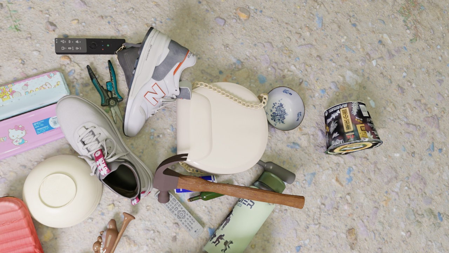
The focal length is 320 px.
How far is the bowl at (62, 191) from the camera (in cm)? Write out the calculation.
Edge pixels: (22, 191), (102, 191)
Real size across the line of sight: about 15.8 cm
Size in pixels = 102 - 22 = 80 px
Depth = focal length * real size / size in pixels = 320 * 15.8 / 80 = 63.2 cm
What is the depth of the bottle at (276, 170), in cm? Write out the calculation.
Edge pixels: (258, 161), (294, 180)
Real size across the line of sight: about 10.1 cm
Size in pixels = sqrt((294 - 258)^2 + (180 - 161)^2) = 41 px
Depth = focal length * real size / size in pixels = 320 * 10.1 / 41 = 78.8 cm
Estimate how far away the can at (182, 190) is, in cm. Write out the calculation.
Edge pixels: (175, 191), (215, 176)
Real size across the line of sight: about 9.8 cm
Size in pixels = sqrt((215 - 175)^2 + (191 - 176)^2) = 43 px
Depth = focal length * real size / size in pixels = 320 * 9.8 / 43 = 72.9 cm
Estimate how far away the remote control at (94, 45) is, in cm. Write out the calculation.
Edge pixels: (54, 46), (121, 46)
Real size across the line of sight: about 15.3 cm
Size in pixels = 121 - 54 = 67 px
Depth = focal length * real size / size in pixels = 320 * 15.3 / 67 = 73.1 cm
